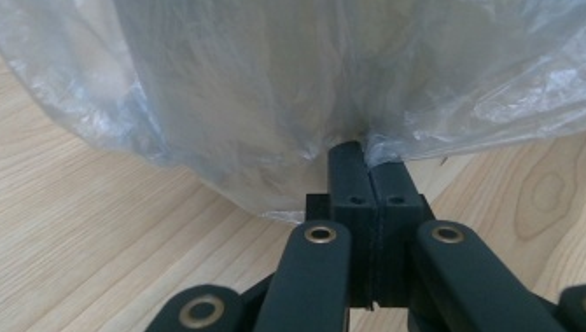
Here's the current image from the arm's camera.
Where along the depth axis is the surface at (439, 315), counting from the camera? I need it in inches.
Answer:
Somewhere near 2.6 in.
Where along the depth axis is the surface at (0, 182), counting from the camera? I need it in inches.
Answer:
Somewhere near 7.8 in.
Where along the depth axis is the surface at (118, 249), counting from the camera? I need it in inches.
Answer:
Somewhere near 6.8 in.
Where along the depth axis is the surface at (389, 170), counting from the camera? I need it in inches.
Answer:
Somewhere near 3.7 in.
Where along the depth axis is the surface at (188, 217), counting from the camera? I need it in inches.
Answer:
Somewhere near 7.0 in.
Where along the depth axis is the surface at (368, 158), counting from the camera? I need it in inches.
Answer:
Somewhere near 4.0 in.
